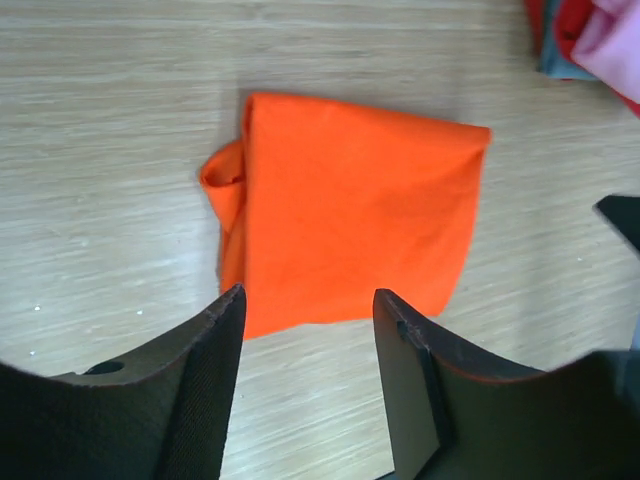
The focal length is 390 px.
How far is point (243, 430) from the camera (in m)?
0.404
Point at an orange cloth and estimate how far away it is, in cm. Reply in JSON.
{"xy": [343, 200], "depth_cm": 32.8}
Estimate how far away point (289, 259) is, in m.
0.313
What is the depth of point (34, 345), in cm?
29.9
